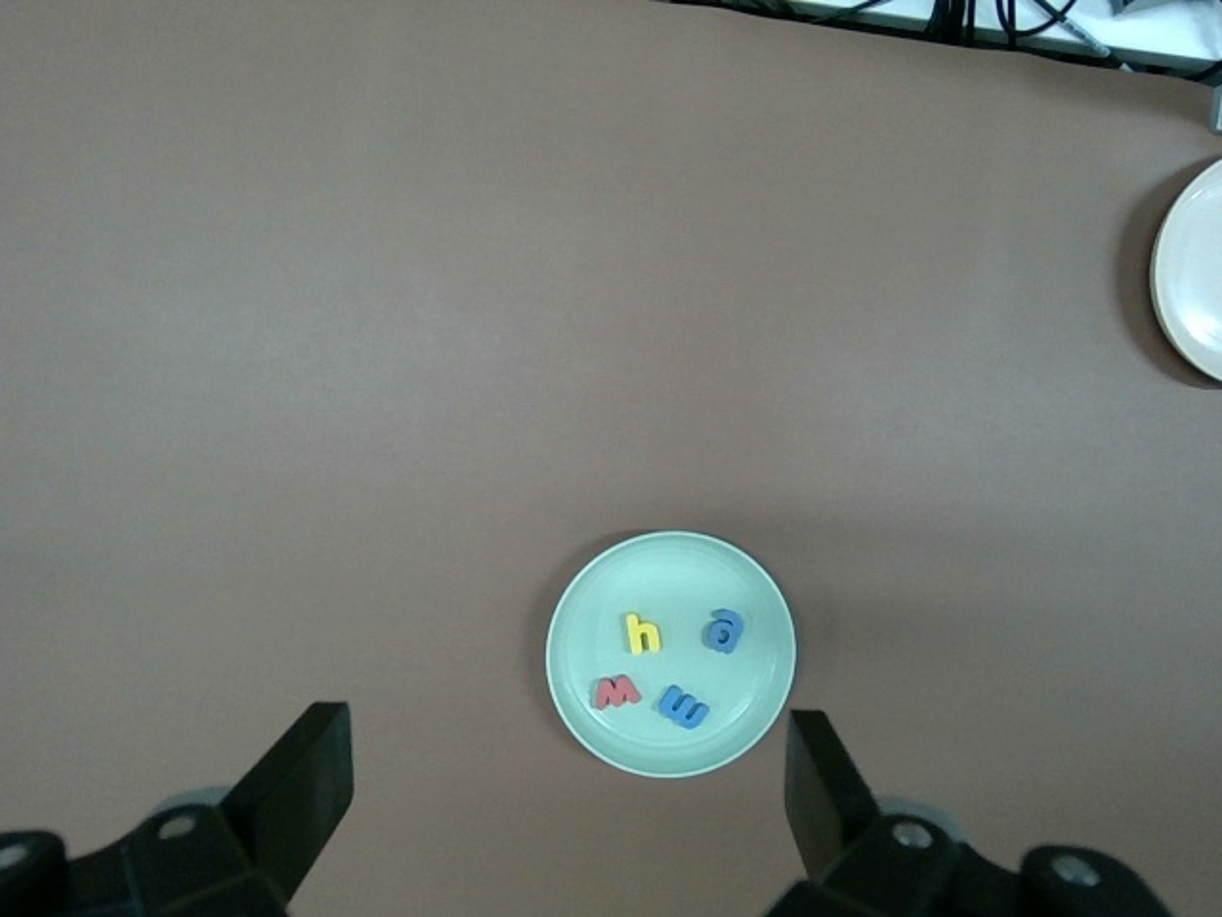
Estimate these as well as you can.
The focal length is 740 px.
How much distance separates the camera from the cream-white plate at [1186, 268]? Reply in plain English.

The picture puts the cream-white plate at [1186, 268] at a depth of 62.4 cm.

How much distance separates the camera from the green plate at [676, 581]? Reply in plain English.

The picture puts the green plate at [676, 581] at a depth of 60.6 cm.

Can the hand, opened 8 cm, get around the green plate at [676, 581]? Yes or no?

No.

